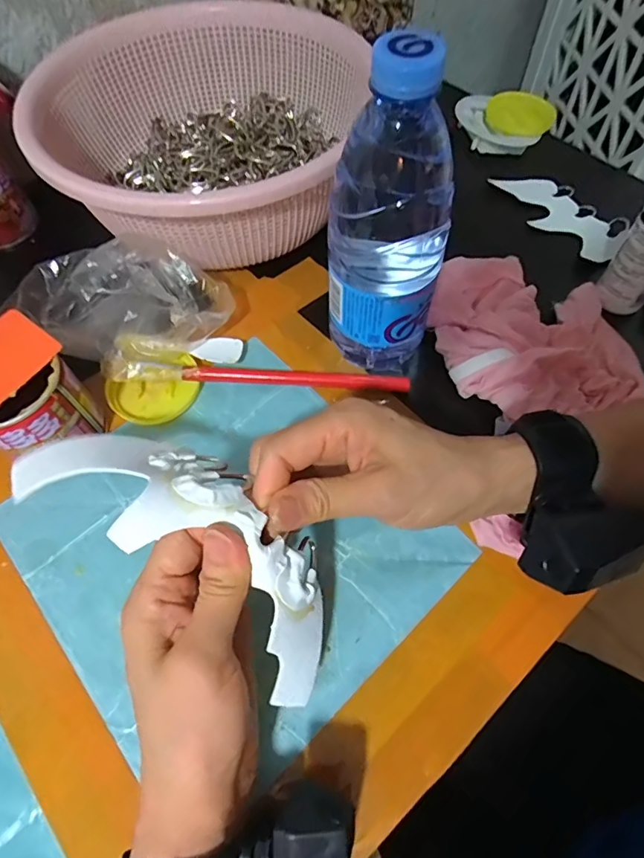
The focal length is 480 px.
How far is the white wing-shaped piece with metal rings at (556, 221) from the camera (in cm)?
43.5
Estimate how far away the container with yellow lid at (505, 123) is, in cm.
48.3
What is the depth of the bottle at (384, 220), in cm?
28.4
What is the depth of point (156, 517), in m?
0.203
